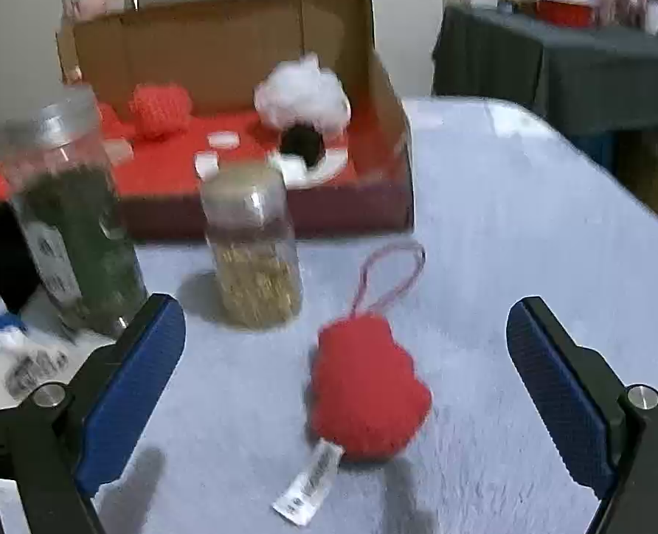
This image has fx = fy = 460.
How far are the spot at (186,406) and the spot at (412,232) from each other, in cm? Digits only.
17.2
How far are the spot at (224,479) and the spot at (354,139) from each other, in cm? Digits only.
31.8
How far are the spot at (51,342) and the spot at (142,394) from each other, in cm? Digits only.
16.6
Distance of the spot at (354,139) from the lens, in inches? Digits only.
15.8
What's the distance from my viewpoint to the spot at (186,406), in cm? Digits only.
18.9
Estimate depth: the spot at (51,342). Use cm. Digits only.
21.4
